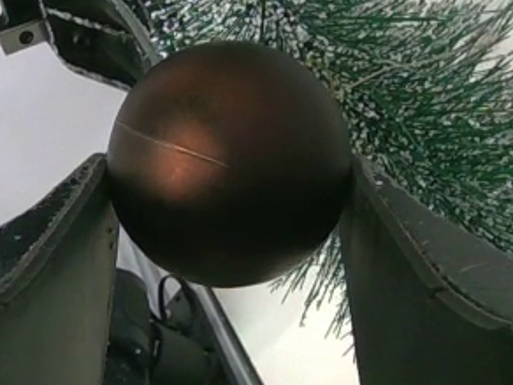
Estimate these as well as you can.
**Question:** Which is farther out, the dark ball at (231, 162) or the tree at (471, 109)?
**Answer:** the tree

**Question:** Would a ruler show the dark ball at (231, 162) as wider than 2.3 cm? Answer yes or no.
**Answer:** yes

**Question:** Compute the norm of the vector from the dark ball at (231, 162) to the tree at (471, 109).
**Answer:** about 9.5 cm

